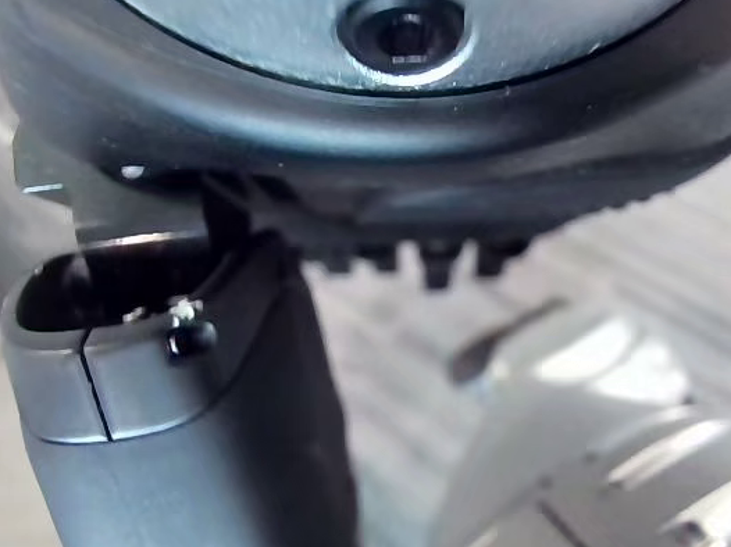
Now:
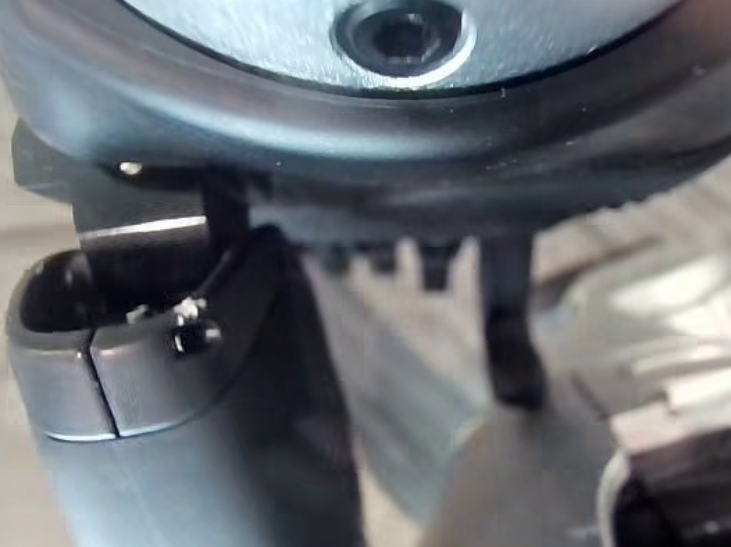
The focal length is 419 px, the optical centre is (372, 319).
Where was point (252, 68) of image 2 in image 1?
moved
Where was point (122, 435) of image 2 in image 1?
moved
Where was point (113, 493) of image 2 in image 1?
moved
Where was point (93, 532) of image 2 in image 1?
moved
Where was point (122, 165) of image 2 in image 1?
moved
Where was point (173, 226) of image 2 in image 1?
moved
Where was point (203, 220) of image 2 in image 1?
moved
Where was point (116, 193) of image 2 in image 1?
moved
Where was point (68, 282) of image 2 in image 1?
on the gripper
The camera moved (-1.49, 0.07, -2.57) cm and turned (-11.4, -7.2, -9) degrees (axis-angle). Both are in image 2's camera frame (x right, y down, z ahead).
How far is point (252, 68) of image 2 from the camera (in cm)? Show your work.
In image 1: it moved, so can't triangulate
Depth: about 4.9 cm
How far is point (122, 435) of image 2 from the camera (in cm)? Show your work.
In image 1: it moved, so can't triangulate
Depth: about 5.3 cm
